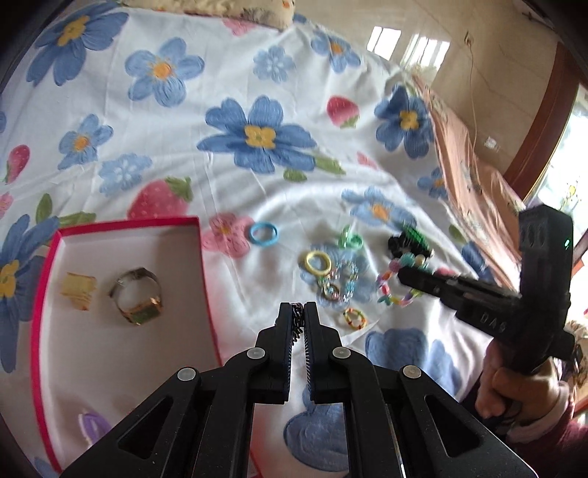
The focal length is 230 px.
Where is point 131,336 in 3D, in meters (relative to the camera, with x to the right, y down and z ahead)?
(-0.154, 0.081, 0.164)

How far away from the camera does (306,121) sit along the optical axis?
55.2cm

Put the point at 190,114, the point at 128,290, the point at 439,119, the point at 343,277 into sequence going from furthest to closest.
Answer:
the point at 439,119 > the point at 190,114 > the point at 343,277 > the point at 128,290

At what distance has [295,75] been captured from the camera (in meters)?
0.468

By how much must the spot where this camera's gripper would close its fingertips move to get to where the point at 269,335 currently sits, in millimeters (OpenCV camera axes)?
(-11, 1, -40)

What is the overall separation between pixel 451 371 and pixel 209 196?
42.9cm

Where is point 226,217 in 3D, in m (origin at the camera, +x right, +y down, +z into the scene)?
(-0.095, -0.045, 0.304)

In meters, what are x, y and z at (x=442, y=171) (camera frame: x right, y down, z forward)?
(0.499, -0.268, 0.641)

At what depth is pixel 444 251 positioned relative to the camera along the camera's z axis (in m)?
0.403

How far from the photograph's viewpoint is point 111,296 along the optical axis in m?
0.177

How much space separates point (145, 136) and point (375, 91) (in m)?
0.666

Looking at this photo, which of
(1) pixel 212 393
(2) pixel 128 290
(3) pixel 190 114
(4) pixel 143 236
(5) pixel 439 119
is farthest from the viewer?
(5) pixel 439 119

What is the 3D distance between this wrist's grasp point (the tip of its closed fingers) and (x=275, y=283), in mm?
120

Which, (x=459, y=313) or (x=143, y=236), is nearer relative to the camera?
(x=459, y=313)

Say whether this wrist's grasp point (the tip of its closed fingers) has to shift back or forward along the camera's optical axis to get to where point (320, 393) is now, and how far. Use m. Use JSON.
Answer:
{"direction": "back", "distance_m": 0.066}

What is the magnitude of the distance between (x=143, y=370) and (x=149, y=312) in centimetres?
5.6

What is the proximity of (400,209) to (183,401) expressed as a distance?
0.514 metres

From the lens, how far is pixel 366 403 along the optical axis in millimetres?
52

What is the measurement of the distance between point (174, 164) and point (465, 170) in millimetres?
1203

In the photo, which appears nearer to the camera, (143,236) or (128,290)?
(128,290)

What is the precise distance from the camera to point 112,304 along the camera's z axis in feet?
0.569

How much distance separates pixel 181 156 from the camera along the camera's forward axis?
1.251ft

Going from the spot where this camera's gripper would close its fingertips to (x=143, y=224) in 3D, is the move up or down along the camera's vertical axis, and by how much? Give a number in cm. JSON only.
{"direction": "up", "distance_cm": 6.6}

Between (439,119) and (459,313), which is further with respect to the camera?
(439,119)

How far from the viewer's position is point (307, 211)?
351mm

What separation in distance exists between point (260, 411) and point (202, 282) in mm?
138

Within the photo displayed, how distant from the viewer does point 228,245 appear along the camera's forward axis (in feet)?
0.888
